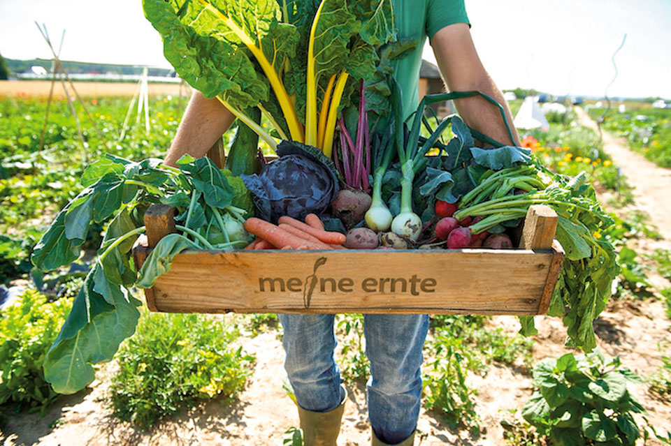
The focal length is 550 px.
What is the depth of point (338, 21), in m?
0.80
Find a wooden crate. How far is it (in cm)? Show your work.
Position in the image: (361, 275)
Edge pixels: (137, 264), (556, 275)
Apparent span = √((556 - 137)² + (275 - 264)²) = 419 px
True span ≈ 53.7 cm
Depth = focal length × true span / apparent span = 550 × 53.7 / 419 = 70.5 cm
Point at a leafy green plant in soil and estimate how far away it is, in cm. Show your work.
Position in the image: (177, 367)
Edge pixels: (110, 391), (240, 347)
Apparent span = √((240 - 110)² + (391 - 347)²) = 137 px
True span ≈ 34.1 cm
Depth = focal length × true span / apparent span = 550 × 34.1 / 137 = 136.9 cm
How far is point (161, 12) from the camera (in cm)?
73.1
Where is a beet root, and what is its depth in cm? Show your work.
Position in the image: (351, 206)
Edge pixels: (338, 218), (365, 192)
Apparent span = √((365 - 338)² + (218 - 192)²) = 37 px
True span ≈ 5.9 cm
Depth = focal length × true span / apparent span = 550 × 5.9 / 37 = 87.7 cm
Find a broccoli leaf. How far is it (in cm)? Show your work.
Position in the image: (89, 336)
Edge pixels: (54, 388), (124, 293)
Apparent span = √((124 - 54)² + (388 - 293)²) = 118 px
True span ≈ 15.1 cm
Depth = focal length × true span / apparent span = 550 × 15.1 / 118 = 70.4 cm
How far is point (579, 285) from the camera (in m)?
0.82
